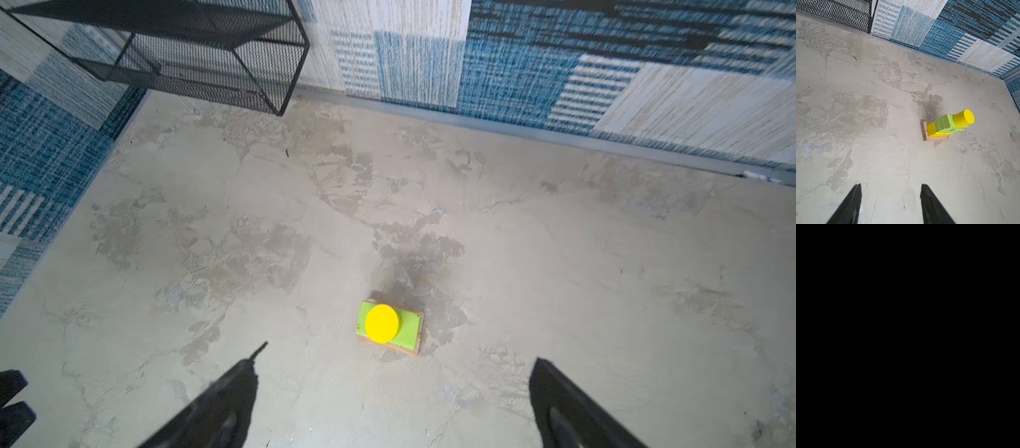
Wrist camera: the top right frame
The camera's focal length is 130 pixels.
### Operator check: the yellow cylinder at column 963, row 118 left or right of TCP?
Right

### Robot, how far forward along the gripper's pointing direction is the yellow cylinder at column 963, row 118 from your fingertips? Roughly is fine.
7 inches

